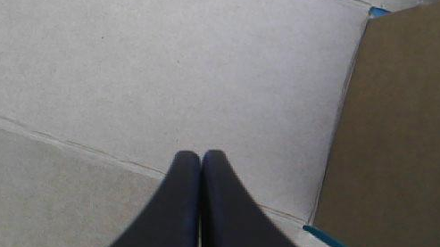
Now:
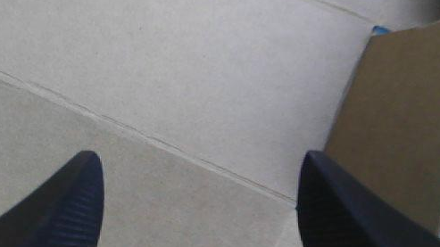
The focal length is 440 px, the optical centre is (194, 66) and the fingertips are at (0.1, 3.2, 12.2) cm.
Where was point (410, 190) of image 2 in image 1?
[438, 209]
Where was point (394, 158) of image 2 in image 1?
[413, 166]
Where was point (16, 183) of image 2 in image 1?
out of view
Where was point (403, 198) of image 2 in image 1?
[430, 219]
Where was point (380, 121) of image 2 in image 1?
[389, 121]
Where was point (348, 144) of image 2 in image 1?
[356, 150]
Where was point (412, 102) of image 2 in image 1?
[426, 96]
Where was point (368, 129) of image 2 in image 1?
[376, 130]
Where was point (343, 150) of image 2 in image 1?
[350, 156]
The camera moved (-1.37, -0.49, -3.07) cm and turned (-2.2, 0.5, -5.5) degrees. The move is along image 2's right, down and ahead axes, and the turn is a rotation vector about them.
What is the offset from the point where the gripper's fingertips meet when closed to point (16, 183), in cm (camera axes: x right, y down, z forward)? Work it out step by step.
Same point in image 1: out of view, so can't triangulate
Depth by eye ≈ 24.2 cm
Right of the camera = (x − centre x) × depth ÷ focal length = (16 − 194) × 24.2 ÷ 440 = -9.8 cm
Down from the camera = (y − centre y) × depth ÷ focal length = (183 − 66) × 24.2 ÷ 440 = 6.4 cm
From the fingertips = (right, down, depth) − fingertips = (-9.8, 6.4, 24.2) − (0.1, 3.2, 12.2) = (-9.9, 3.2, 12.0) cm
Is that point where the fingertips would close? no
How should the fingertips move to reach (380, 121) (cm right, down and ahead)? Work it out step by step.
Same point in image 1: (389, 121)
Lens distortion: small
Without the rotation = (389, 121) rotated by (2.2, -0.5, 5.5) degrees = (378, 122)
Parallax in x = 378 − 380 = -2 px, too small to triangulate
Depth by eye ≈ 18.9 cm
Right of the camera = (x − centre x) × depth ÷ focal length = (380 − 194) × 18.9 ÷ 440 = 8.0 cm
Down from the camera = (y − centre y) × depth ÷ focal length = (121 − 66) × 18.9 ÷ 440 = 2.4 cm
From the fingertips = (right, down, depth) − fingertips = (8.0, 2.4, 18.9) − (0.1, 3.2, 12.2) = (7.9, -0.8, 6.7) cm
Is that point where the fingertips would close? no
